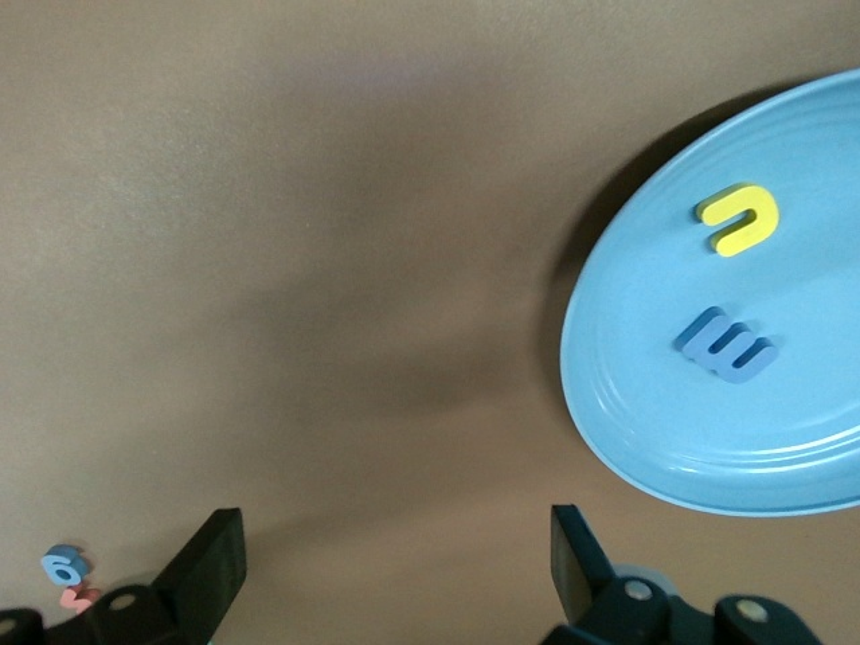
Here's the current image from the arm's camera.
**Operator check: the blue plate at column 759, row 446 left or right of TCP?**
Right.

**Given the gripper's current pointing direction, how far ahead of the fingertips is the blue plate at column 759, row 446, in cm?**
8.5 centimetres.

